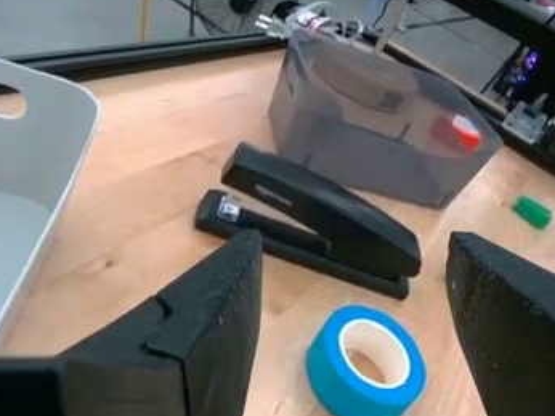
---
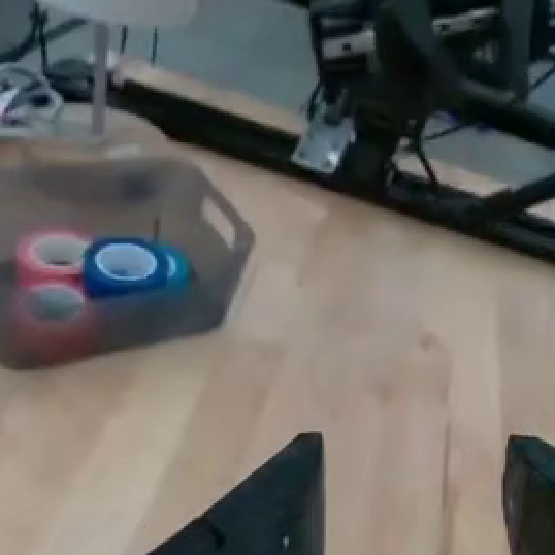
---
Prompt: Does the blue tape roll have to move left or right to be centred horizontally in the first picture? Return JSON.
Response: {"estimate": "left"}

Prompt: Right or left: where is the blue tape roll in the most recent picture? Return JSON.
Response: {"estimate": "left"}

